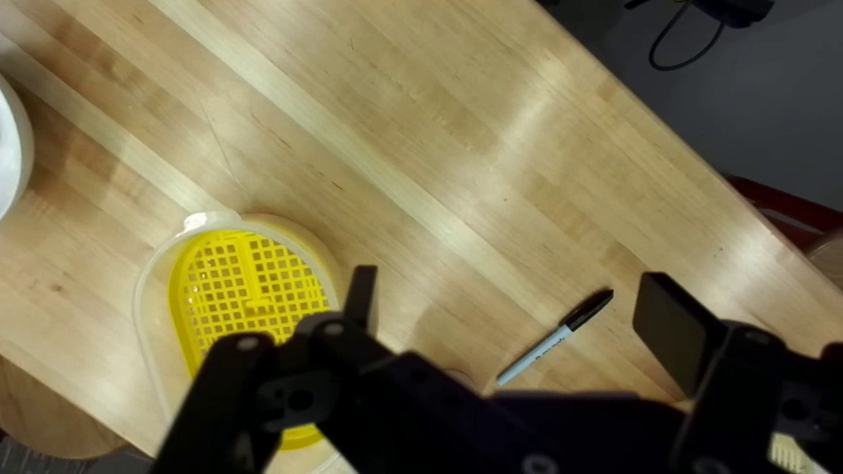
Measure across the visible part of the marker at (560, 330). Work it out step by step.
Actual size ~ 14.1 cm
Endpoints: (497, 382), (612, 289)
Apparent size = sqrt((612 - 497)**2 + (382 - 289)**2) = 148 px
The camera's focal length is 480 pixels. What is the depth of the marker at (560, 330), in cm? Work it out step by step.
Depth = focal length * actual size / apparent size = 480 * 14.1 / 148 = 45.7 cm
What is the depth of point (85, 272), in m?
0.474
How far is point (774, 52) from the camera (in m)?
1.324
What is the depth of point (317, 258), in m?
0.400
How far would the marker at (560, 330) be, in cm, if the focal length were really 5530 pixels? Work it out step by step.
Depth = focal length * actual size / apparent size = 5530 * 14.1 / 148 = 526.8 cm
